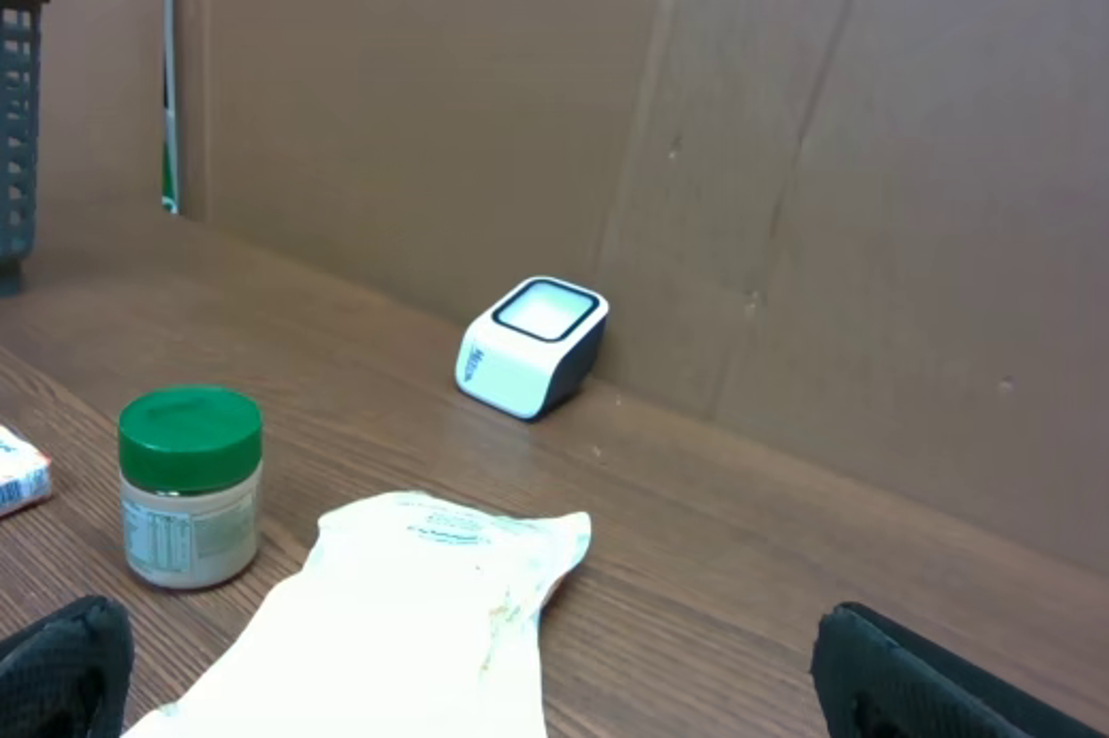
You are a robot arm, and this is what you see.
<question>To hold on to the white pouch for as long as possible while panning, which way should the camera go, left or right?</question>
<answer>Left.</answer>
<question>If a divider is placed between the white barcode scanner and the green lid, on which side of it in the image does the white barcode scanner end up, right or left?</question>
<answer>Right.</answer>
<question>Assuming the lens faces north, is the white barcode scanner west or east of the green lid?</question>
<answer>East.</answer>
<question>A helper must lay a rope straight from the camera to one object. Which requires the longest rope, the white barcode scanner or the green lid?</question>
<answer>The white barcode scanner.</answer>
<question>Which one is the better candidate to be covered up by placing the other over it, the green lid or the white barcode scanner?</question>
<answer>The green lid.</answer>
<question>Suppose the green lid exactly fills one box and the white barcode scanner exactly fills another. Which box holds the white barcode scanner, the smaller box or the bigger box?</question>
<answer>The bigger box.</answer>
